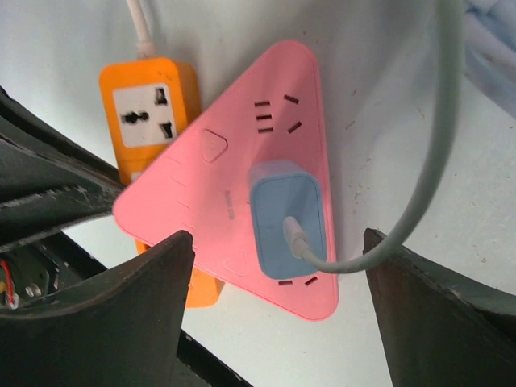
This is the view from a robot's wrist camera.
Moving rightward in the image from the orange socket block near <149, 88>, is the gripper heading away from or toward the plug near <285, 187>?
=> Toward
Cropping away the lower part of the picture bit by bit, which of the pink triangular power strip or the plug is the last to remain?
=> The pink triangular power strip
If you reflected this image in a mirror held along its side edge, would the reflection show the orange socket block near <149, 88> to the right or left of the pink triangular power strip?
=> Right
Reading the image from its top edge downward, does the pink triangular power strip come after the plug?
=> No
